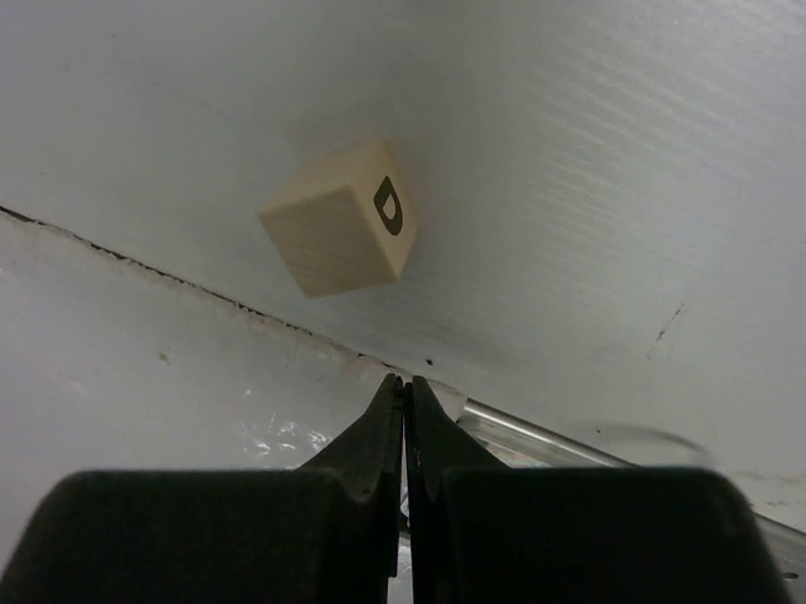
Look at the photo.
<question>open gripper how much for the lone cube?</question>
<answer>3.9 cm.</answer>
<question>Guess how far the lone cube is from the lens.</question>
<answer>12.4 cm.</answer>
